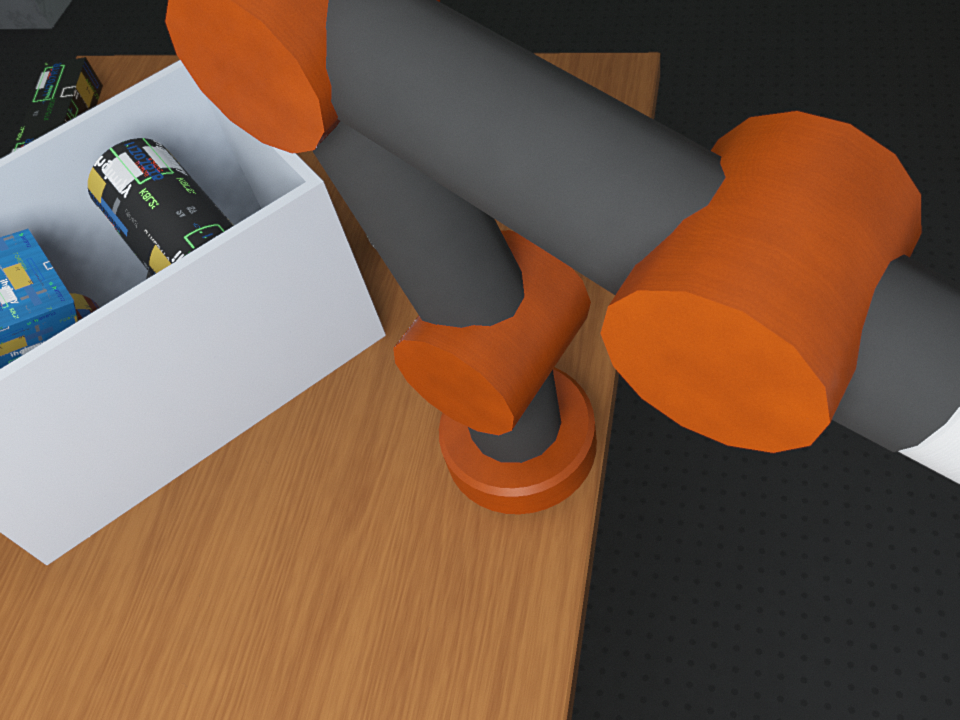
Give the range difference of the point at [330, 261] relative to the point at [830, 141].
33.5 centimetres

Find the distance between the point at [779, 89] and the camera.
173.8 centimetres

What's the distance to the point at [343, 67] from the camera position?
36.3 centimetres

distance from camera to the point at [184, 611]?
62.1 centimetres

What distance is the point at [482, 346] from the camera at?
49.1 centimetres

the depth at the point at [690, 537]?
125.7 centimetres

